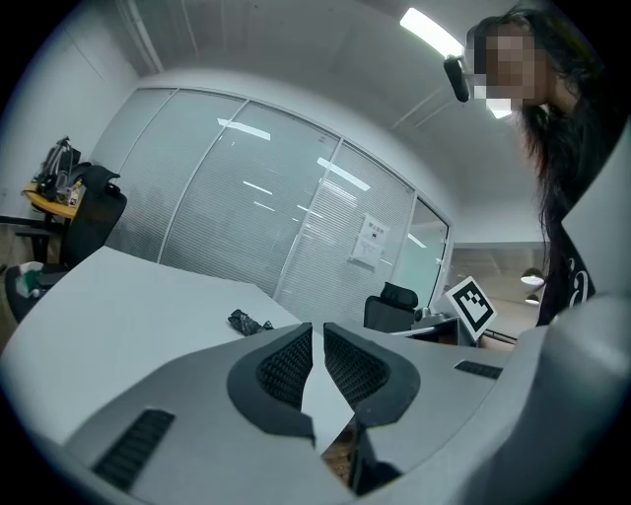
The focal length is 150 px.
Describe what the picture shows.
A wide-angle view from a gripper looks over a white table with a crumpled dark item on it, while a person with long dark hair stands at the right in an office-like room.

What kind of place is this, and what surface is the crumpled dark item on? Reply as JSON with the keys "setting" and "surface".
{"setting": "office", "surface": "white table"}

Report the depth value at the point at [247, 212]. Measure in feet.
3.7ft

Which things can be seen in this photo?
In view are a gripper with two dark textured jaws, a white table, a crumpled dark item, office chairs, a black-and-white square marker, glass panels with a paper sign, ceiling lights and a person with long dark hair.

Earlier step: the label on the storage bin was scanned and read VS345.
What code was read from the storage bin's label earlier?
The code read from the storage bin's label was VS345.

